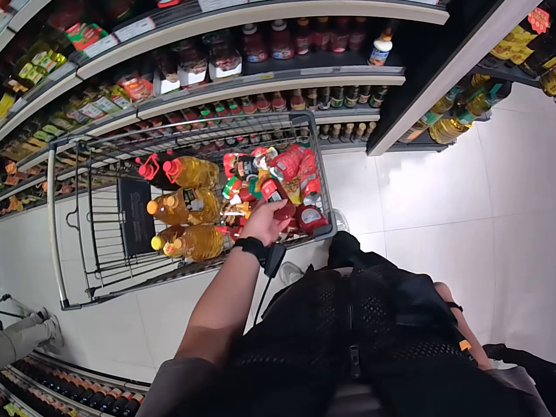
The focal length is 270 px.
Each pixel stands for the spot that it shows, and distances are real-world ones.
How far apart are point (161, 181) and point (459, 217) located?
5.323 feet

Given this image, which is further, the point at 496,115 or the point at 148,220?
the point at 496,115

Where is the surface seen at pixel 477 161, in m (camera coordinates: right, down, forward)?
(1.326, -0.344, 1.439)

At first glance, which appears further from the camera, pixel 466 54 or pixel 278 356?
pixel 466 54

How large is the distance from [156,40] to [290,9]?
307mm

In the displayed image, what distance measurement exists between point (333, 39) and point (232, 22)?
35.3 cm

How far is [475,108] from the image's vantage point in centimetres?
76.9

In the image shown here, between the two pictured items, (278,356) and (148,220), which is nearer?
(278,356)

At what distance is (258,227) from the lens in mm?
568

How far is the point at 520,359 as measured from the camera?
3.089ft

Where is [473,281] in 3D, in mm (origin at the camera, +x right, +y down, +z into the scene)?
(1251, 469, 1358)

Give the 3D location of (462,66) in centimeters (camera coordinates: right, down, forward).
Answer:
(47.1, -39.1, 51.8)

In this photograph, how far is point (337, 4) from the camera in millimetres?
412

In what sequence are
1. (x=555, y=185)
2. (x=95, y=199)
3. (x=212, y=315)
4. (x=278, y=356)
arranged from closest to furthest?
(x=278, y=356) < (x=212, y=315) < (x=95, y=199) < (x=555, y=185)

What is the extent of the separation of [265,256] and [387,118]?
33.00 inches

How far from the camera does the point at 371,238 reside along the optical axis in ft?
4.930

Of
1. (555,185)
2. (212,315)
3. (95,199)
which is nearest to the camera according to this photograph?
(212,315)

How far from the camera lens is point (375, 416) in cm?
15.7

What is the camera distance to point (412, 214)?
1453mm

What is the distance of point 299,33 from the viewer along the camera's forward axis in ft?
2.140

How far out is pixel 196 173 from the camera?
0.909 meters

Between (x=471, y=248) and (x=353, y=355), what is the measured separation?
166.0cm

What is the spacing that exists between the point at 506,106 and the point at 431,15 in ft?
5.843
